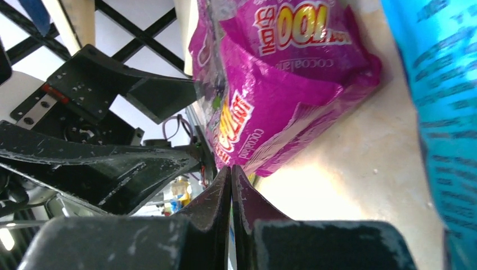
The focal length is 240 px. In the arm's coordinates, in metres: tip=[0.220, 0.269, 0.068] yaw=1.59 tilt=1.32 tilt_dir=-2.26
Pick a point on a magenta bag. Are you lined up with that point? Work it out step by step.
Magenta bag: pixel (287, 70)
Where the gripper would land if it went straight down: (313, 161)
Gap right in the image ≈ 0.041 m, after correcting for the viewing angle (in raw pixels, the point is left of the landing spot)
Gap up in the image ≈ 0.056 m
Image right, in the arm's axes = (cos(yaw), sin(yaw)) = (cos(1.59), sin(1.59)) = (-0.019, 1.000)
Image up, in the arm's axes = (-sin(yaw), cos(yaw)) = (-1.000, -0.019)
Move = gap right × image right + gap up × image up = 0.041 × (-0.019, 1.000) + 0.056 × (-1.000, -0.019) = (-0.057, 0.040) m
Target = tip + move = (0.220, 0.269) + (-0.057, 0.040) = (0.163, 0.309) m
Distance to move = √((-0.057)² + 0.040²) = 0.070 m
Lined up (within 0.02 m)? 0.070 ≥ 0.02, so no
